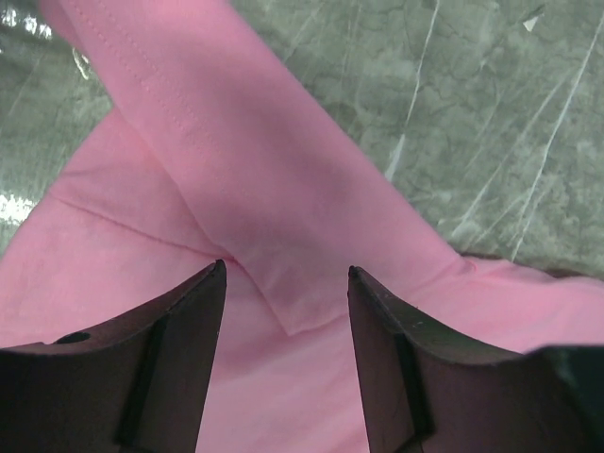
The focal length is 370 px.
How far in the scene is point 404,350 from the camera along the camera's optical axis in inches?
2.79

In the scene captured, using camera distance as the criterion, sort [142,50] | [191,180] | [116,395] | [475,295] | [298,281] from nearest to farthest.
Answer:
[116,395] → [142,50] → [191,180] → [298,281] → [475,295]

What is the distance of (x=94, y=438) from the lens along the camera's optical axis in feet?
0.207

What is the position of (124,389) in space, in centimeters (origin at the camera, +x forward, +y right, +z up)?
(6.7, -3.2, -2.9)

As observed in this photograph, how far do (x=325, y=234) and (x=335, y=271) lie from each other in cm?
2.3

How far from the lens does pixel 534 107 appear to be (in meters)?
0.197

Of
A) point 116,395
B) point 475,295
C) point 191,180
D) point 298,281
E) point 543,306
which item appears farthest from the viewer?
point 543,306

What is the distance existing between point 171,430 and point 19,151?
11.5cm

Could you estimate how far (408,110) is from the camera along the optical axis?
0.576ft

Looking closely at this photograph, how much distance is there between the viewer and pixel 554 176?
0.219 m

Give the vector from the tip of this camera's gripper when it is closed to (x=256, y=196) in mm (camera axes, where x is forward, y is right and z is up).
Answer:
(19, -14, 32)

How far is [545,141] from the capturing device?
207mm

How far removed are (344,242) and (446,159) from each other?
2.69 inches

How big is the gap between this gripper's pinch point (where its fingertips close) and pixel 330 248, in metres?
0.046

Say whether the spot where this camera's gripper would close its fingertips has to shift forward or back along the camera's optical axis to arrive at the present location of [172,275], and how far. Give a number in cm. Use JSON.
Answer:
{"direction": "forward", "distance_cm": 2.0}

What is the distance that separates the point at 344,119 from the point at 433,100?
1.86 inches

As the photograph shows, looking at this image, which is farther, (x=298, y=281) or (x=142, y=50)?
(x=298, y=281)

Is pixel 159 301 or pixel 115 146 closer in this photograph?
pixel 159 301

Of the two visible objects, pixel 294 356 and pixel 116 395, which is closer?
pixel 116 395

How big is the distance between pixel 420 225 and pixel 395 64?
0.272ft

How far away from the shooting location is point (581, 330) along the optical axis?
0.286 metres

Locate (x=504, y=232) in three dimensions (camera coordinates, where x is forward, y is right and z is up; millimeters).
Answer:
(223, 124, -2)

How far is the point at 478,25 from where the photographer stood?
17.1 centimetres

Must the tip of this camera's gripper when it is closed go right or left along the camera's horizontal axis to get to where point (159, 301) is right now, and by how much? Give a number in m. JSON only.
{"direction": "left", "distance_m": 0.033}

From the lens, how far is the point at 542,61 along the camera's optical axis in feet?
0.618

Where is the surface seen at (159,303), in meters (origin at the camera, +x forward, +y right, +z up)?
(0.100, -0.038, -0.020)

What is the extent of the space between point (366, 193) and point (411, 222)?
0.106ft
